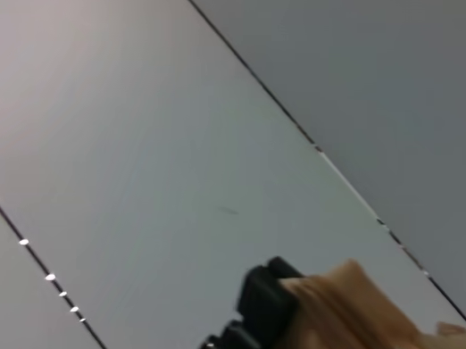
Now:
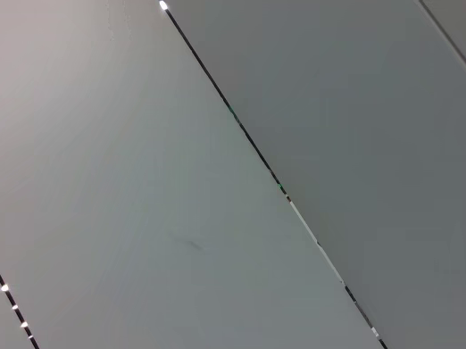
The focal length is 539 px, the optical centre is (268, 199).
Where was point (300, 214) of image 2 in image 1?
[332, 163]
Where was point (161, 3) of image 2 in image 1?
out of view
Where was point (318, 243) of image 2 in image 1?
[354, 190]
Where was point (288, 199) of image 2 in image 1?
[318, 149]
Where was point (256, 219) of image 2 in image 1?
[287, 174]
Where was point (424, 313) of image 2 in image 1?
out of view
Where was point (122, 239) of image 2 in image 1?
[156, 214]
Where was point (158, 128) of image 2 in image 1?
[174, 95]
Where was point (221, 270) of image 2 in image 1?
[260, 232]
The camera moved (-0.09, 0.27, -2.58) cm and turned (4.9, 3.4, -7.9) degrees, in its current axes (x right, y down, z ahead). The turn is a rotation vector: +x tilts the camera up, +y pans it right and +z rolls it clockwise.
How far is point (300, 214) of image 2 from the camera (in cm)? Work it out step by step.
Match in image 1: (332, 163)
Lens distortion: small
With the camera's turn undone = (332, 163) rotated by (-4.9, -3.4, 7.9) degrees = (301, 216)
Disparity in y = 216 − 214 = 2 px, too small to triangulate
Estimated depth ≈ 84.3 cm
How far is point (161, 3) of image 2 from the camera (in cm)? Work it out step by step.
Match in image 1: out of view, so can't triangulate
Estimated depth ≈ 89.1 cm
